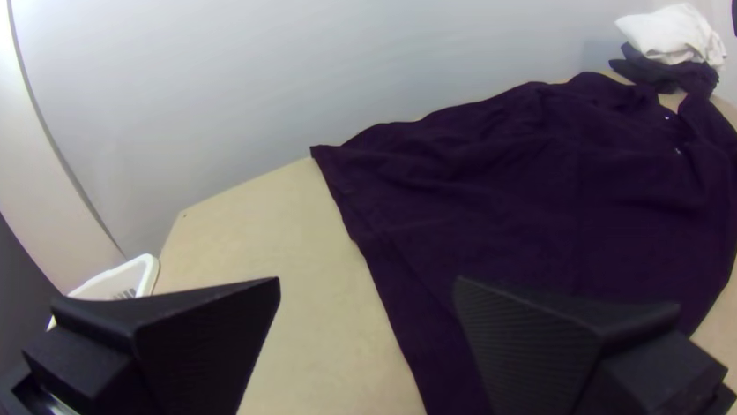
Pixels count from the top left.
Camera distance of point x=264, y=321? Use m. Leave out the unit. 0.090
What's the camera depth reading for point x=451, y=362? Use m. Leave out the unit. 0.175
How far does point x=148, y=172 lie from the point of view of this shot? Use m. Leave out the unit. 0.569
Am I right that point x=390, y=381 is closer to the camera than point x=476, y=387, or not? no
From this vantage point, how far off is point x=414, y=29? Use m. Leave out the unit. 0.526
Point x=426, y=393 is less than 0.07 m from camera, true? no
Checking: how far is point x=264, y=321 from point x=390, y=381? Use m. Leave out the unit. 0.130
